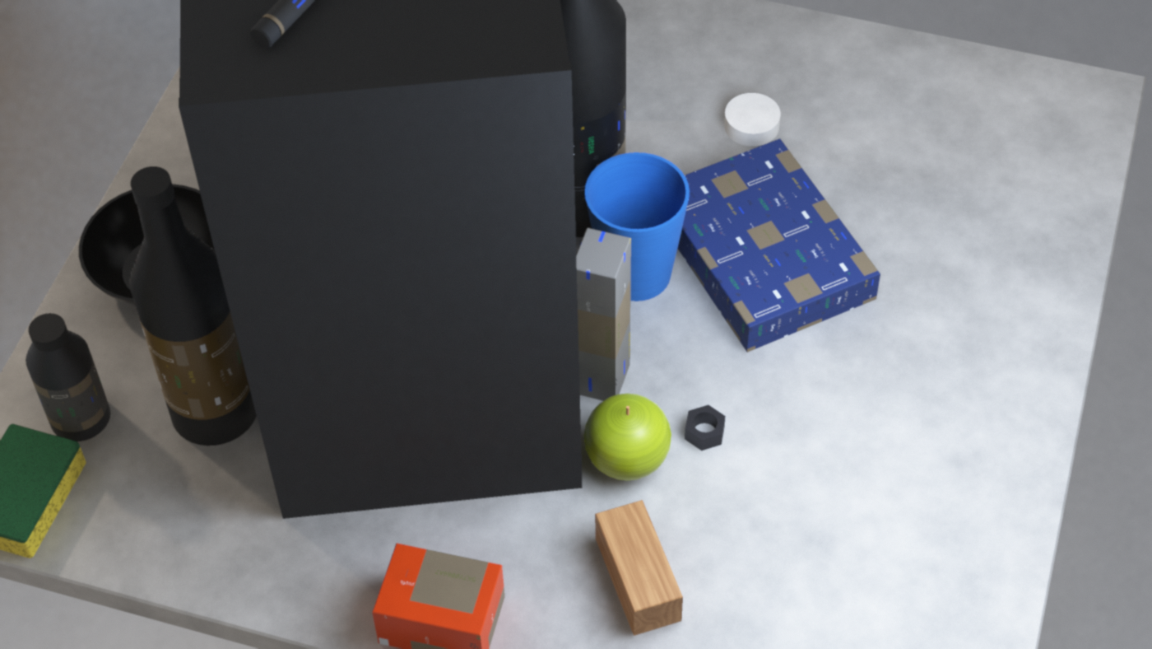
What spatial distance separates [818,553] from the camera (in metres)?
1.659

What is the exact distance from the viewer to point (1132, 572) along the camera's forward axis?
255.2 cm

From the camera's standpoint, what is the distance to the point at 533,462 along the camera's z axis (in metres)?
1.661

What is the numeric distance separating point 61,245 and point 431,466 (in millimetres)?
1417

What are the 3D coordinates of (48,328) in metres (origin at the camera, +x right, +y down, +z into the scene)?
(-0.431, 0.003, 1.650)

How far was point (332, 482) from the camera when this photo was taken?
65.03 inches

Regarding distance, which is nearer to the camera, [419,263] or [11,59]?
[419,263]

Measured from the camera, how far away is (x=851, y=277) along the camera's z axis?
70.20 inches

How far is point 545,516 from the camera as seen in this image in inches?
66.32

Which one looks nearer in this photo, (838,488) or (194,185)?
(838,488)

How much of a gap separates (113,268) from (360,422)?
0.377 meters

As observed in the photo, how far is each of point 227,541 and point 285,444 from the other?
0.127m

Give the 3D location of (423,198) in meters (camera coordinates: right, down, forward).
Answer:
(-0.105, -0.086, 1.384)

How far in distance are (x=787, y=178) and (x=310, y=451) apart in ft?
1.729

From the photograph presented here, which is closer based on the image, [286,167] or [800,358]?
[286,167]

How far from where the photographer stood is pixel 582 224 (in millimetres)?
1850

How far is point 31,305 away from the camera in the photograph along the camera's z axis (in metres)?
2.838
